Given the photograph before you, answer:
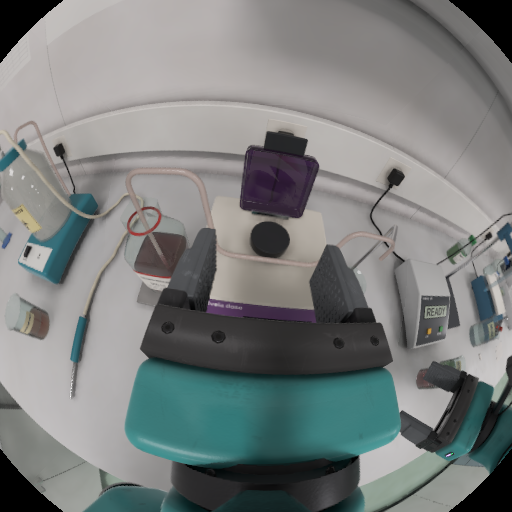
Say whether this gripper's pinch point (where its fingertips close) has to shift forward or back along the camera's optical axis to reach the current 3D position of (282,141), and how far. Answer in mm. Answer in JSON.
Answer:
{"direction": "forward", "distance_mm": 64}

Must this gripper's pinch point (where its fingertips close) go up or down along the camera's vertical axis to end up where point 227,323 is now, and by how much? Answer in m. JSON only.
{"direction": "down", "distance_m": 0.022}

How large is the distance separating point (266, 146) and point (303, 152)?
0.045m

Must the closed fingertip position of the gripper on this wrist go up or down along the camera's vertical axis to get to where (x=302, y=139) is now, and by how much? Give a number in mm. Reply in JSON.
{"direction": "up", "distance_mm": 136}

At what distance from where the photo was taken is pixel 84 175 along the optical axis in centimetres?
45.7

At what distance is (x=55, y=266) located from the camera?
24.9cm

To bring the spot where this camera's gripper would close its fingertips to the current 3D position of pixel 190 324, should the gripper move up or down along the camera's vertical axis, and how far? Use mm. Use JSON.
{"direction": "down", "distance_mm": 22}

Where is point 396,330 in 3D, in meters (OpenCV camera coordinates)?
(0.309, 0.164, 0.324)

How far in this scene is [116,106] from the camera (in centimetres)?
29.0

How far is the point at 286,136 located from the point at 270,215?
0.366 feet

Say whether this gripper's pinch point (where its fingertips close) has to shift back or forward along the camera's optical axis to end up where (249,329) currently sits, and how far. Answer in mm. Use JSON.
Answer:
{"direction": "back", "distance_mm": 68}

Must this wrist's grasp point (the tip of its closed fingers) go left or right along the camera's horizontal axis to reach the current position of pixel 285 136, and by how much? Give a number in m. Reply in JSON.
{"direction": "right", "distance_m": 0.026}

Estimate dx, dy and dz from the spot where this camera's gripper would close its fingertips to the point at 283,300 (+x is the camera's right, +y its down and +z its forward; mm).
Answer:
(22, 48, 79)

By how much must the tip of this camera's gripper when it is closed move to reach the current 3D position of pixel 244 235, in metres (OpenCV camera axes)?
(-0.023, -0.028, 0.117)

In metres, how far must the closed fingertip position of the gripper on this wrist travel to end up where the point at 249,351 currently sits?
0.081

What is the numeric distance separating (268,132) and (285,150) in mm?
30

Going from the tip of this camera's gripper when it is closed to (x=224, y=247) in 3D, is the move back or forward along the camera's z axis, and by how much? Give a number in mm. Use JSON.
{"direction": "forward", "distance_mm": 104}

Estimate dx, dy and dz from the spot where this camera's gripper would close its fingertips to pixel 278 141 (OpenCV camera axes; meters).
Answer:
(0.018, -0.134, 0.065)

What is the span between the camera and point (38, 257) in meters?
0.229

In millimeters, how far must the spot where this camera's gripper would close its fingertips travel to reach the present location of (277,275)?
98
